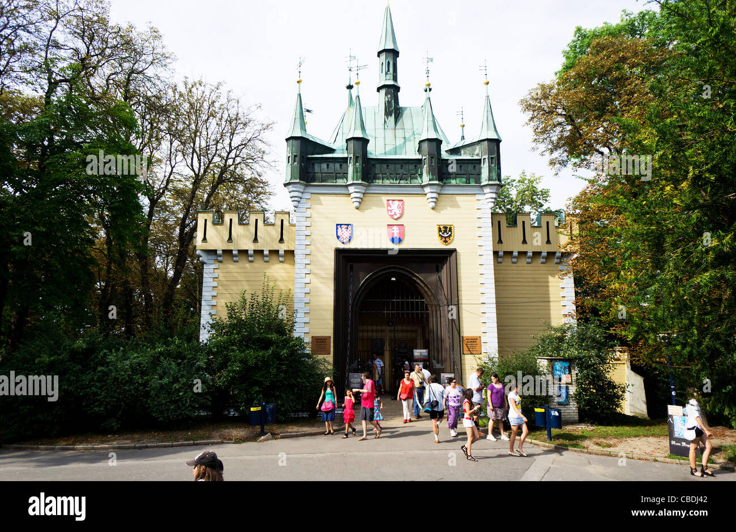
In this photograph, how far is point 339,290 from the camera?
17.7m

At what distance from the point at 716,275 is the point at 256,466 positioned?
33.3 ft

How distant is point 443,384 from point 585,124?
13150 mm

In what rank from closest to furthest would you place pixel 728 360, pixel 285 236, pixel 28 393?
pixel 728 360, pixel 28 393, pixel 285 236

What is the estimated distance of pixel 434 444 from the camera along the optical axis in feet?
36.3

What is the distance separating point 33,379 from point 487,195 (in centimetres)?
1640

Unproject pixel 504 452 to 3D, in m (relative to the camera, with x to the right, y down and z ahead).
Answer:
(3.10, 4.25, 10.22)

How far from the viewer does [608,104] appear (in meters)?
19.6

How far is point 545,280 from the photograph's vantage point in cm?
1961

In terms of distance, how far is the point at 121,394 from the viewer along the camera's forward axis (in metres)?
12.8

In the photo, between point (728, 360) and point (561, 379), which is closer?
point (728, 360)

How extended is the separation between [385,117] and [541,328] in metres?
11.8

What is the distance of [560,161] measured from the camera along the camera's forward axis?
22.2 meters

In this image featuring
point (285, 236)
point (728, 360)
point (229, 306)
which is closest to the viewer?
point (728, 360)

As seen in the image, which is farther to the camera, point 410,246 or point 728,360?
point 410,246

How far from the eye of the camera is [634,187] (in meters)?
12.7

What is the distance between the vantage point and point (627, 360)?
17766 millimetres

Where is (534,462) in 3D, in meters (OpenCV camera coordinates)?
(3.49, 4.13, 9.45)

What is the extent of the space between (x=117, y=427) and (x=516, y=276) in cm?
1572

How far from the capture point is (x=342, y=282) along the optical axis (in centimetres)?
1788

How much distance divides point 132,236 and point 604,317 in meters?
16.9

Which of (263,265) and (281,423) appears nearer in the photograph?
(281,423)

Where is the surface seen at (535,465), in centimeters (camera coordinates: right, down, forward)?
(342, 408, 918)
